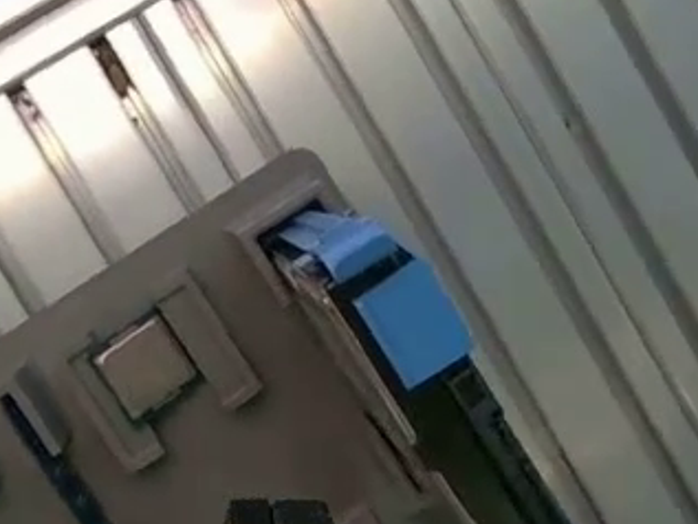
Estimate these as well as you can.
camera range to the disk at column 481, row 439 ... 23 centimeters
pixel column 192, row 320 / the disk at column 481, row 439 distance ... 16 centimeters
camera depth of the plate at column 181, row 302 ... 35 centimeters
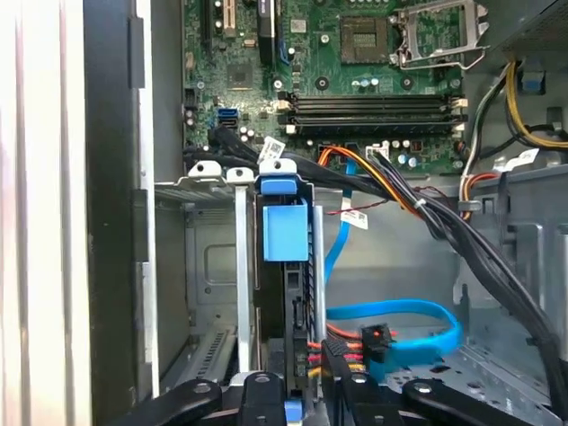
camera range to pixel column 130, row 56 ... 15 centimeters
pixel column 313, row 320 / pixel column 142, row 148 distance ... 11 centimeters
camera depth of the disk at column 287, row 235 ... 17 centimeters
